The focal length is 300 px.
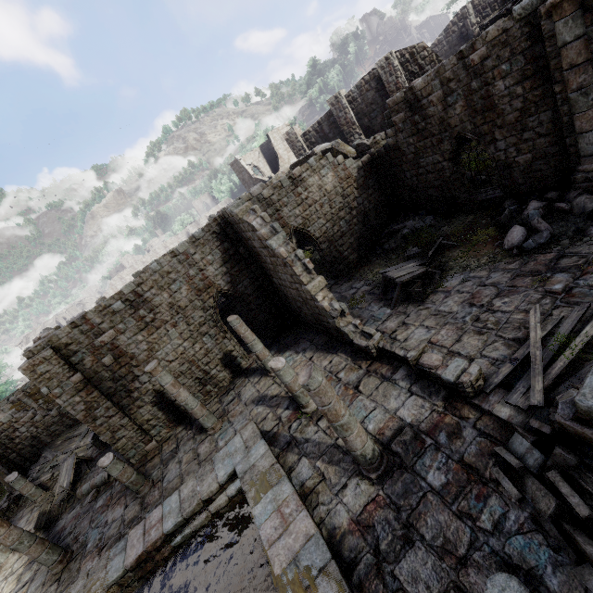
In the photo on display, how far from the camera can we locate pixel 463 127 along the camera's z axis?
12602 millimetres

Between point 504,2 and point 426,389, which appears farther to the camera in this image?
point 504,2

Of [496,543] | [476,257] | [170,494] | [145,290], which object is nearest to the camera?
[496,543]

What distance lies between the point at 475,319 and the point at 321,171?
36.7ft

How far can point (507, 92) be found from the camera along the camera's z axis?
10.7 metres

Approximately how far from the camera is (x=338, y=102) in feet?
77.3

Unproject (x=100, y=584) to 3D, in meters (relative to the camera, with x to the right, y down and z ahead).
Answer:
(-5.78, 8.48, 8.74)

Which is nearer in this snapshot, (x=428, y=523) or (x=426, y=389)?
(x=428, y=523)

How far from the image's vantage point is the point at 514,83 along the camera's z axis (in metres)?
10.4

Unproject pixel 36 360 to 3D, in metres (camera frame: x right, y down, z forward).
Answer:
(-10.32, 2.56, 11.77)

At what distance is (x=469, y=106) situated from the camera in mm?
11922

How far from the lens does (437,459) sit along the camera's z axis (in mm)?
6668

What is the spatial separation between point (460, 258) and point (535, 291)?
150 inches

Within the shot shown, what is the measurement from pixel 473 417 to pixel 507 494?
5.54ft

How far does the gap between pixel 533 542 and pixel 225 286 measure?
43.9 feet

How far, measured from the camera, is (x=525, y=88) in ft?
33.7

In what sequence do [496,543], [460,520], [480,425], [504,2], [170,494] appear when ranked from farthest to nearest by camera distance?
[504,2], [170,494], [480,425], [460,520], [496,543]

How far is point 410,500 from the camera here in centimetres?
632

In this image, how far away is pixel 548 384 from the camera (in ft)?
21.2

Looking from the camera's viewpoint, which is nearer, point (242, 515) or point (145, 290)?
point (242, 515)

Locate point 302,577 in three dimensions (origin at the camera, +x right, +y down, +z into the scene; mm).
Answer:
(122, 5705, 6016)

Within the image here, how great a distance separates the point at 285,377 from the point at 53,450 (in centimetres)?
2050

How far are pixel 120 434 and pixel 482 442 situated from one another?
14314 mm
